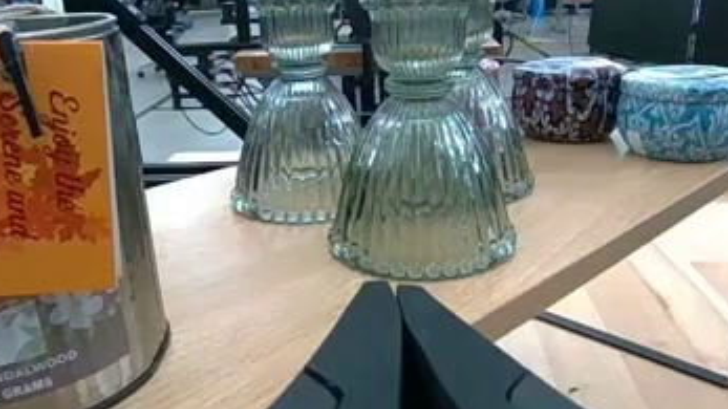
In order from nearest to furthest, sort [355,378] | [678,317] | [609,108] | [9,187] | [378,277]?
[355,378] < [9,187] < [378,277] < [609,108] < [678,317]

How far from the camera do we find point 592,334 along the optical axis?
475 millimetres

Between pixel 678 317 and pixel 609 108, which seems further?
pixel 678 317

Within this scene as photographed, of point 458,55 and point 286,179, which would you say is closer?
point 458,55

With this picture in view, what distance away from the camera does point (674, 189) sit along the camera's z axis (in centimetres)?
30.5

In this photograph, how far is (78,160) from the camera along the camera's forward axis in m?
0.129

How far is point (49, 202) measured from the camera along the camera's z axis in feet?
0.423

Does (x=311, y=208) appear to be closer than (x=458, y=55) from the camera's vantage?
No

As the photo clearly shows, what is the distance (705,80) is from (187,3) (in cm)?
217.0

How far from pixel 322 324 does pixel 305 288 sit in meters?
0.023

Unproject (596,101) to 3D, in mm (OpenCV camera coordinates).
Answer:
(128, -57, 383)

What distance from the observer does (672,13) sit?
3835 millimetres

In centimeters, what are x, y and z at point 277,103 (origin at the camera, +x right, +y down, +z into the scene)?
(-3.9, -4.5, 30.7)

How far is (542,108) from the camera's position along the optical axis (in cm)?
39.5

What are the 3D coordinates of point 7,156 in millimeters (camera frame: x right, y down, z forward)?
(-67, -9, 125)

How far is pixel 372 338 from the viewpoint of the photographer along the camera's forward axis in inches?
3.29

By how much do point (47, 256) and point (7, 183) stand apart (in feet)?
0.053

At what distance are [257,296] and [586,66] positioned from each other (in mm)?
256

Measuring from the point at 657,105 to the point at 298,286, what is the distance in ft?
0.690

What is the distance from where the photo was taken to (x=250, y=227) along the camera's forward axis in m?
0.281

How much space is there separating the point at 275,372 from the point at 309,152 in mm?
137

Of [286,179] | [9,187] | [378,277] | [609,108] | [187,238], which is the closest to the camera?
[9,187]

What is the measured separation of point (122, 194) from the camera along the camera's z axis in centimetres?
15.5
